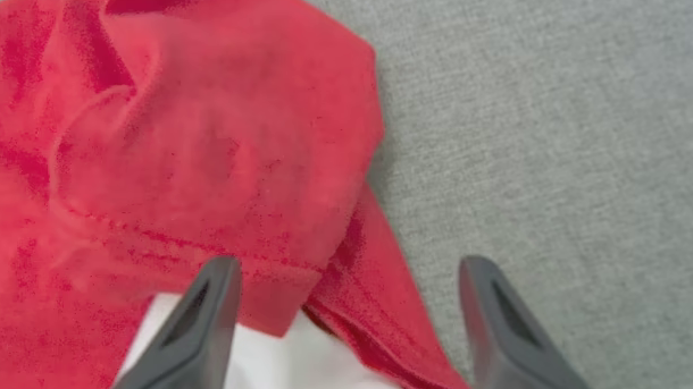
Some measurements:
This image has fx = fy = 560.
> At what distance from the camera does the spot at pixel (433, 157) appear? Measure in centimetres. Tell me briefly.
Around 17.4 centimeters.
> At what distance from the camera does the spot at pixel (359, 202) appear? Measure in centimetres. Tell me briefly.
Around 16.6 centimeters.
> At what distance from the camera does the spot at pixel (394, 118) appear? Measure in centimetres. Tell me briefly.
Around 18.1 centimeters.
> At what distance from the camera does the spot at pixel (467, 102) appear? Measure in centimetres. Tell me briefly.
Around 18.0 centimeters.
